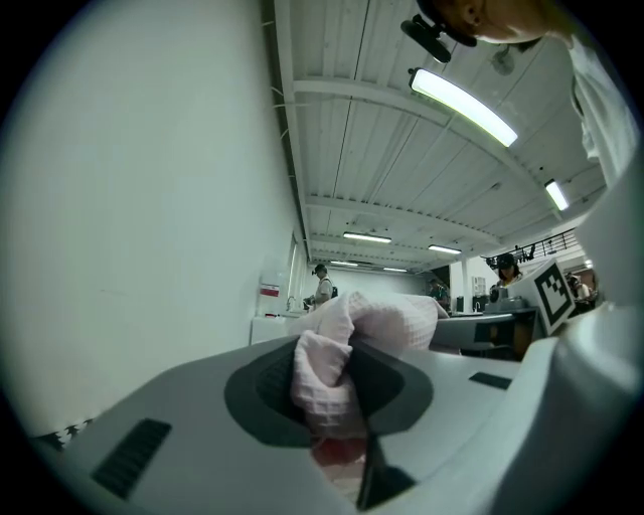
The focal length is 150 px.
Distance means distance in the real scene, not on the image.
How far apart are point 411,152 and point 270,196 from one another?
1864 millimetres

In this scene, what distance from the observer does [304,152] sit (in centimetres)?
184.7

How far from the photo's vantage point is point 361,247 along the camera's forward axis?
5.14 metres

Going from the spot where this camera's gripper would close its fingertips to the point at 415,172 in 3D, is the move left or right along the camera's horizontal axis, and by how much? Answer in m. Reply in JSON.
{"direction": "right", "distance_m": 1.372}

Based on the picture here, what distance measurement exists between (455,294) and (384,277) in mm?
2967

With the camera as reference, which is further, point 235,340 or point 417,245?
point 417,245

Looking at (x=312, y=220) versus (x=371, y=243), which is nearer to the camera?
(x=312, y=220)

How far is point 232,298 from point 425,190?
306.6cm

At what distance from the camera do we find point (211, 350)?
0.69 meters

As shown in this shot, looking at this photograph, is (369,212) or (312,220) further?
(312,220)

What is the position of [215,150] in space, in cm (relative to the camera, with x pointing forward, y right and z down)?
(59.2, -55.2, -56.1)

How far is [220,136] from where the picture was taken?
59.0 centimetres

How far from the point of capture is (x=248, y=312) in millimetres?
1213

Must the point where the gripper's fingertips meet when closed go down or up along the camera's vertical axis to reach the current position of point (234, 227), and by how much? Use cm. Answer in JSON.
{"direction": "up", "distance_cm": 26.1}

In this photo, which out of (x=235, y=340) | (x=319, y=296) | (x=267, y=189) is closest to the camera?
(x=235, y=340)

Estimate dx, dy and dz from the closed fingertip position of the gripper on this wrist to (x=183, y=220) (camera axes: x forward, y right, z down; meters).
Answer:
(0.390, -0.594, -0.213)

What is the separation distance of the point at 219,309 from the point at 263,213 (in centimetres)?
95.7

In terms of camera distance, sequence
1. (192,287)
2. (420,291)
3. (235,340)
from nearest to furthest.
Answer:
(192,287) → (235,340) → (420,291)

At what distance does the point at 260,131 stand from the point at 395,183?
210.7 cm

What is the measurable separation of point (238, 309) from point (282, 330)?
45.0 centimetres

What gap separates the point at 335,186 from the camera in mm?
2503

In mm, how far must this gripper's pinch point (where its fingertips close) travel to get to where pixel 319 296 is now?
2636

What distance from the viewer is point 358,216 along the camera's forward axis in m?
3.39

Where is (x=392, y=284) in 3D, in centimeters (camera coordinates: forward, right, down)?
(578.7, 284.8, 104.7)

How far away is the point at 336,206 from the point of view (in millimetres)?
2816

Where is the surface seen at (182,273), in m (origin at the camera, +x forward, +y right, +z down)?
(0.520, -0.606, 0.064)

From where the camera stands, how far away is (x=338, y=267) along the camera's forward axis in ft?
19.47
